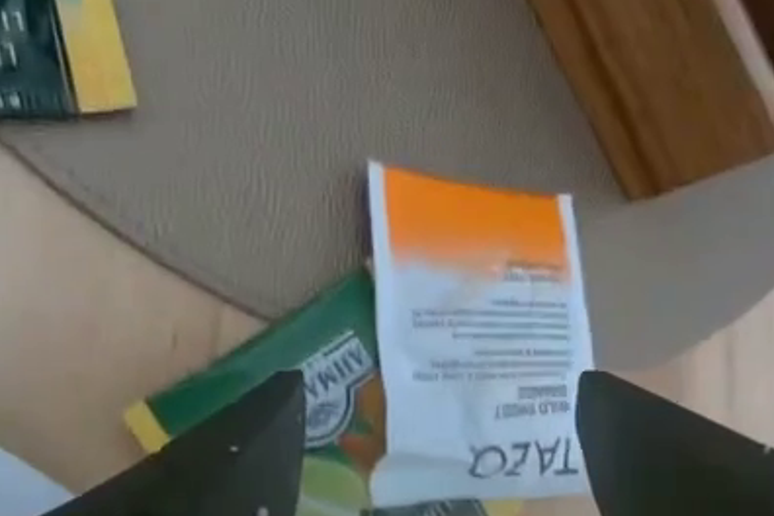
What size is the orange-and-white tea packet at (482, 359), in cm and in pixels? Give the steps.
Real size ≈ 7.4 cm
Endpoints: (481, 187), (483, 496)
Apparent size = √((483 − 481)² + (496 − 187)²) = 309 px
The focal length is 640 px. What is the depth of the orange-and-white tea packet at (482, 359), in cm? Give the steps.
Distance = focal length × real size / apparent size = 640 × 7.4 / 309 = 15.3 cm
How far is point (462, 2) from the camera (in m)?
0.17
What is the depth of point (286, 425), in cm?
8.9
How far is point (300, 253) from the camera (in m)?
0.14
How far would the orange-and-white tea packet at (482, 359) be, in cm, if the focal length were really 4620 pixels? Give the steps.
Distance = focal length × real size / apparent size = 4620 × 7.4 / 309 = 110.6 cm
